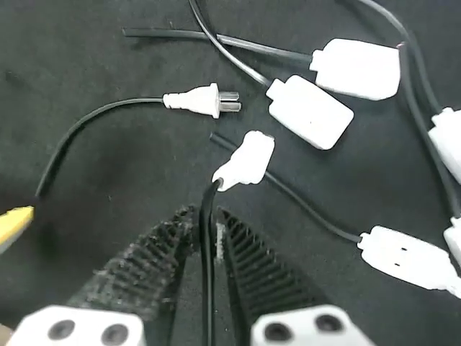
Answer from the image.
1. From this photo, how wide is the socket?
33 millimetres
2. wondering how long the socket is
56 millimetres
